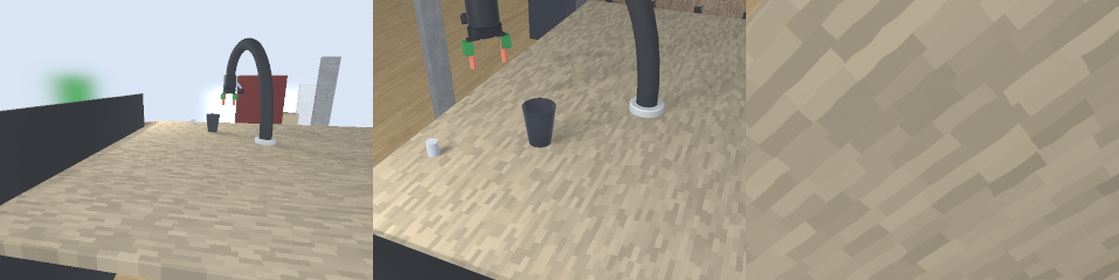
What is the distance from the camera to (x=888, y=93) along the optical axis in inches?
8.22

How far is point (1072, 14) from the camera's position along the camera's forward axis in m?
0.195

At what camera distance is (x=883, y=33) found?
0.642 feet

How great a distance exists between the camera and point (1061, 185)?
237 mm

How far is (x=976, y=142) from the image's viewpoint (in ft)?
0.731

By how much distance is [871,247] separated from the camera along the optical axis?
10.03 inches

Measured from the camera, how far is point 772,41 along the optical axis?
0.196 meters

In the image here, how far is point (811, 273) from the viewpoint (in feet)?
0.865

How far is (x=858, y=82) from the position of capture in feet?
0.675
